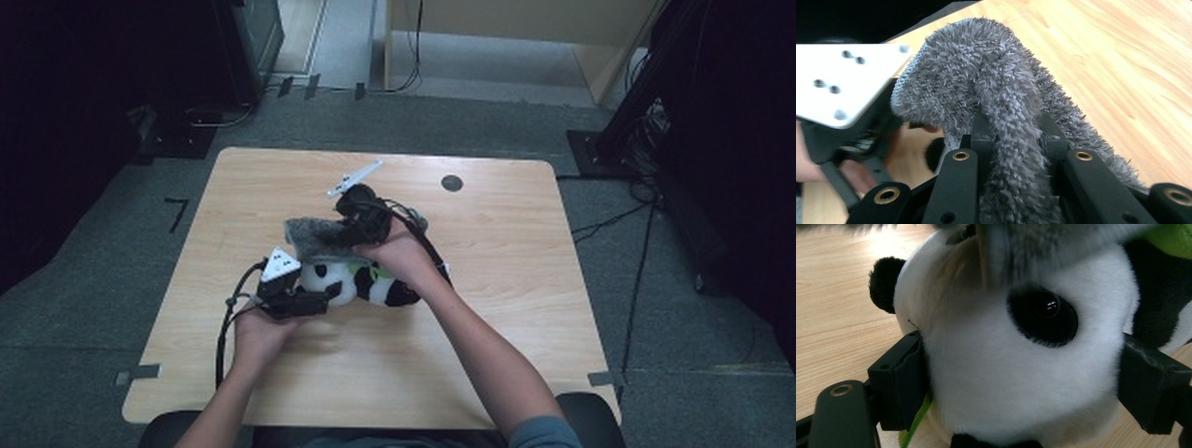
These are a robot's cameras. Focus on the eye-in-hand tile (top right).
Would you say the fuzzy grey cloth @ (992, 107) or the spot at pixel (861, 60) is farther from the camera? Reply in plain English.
It's the spot at pixel (861, 60).
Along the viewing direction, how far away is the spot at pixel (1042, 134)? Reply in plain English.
Its depth is about 3.1 inches.
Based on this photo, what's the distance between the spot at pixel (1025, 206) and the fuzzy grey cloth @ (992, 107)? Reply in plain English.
Roughly 1.5 inches.
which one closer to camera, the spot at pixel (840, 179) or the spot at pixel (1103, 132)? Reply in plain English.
The spot at pixel (840, 179) sits closer.
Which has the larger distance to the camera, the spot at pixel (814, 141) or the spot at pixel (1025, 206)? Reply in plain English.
The spot at pixel (814, 141) is further.
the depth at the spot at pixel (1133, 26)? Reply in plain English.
Maybe 11.4 inches.
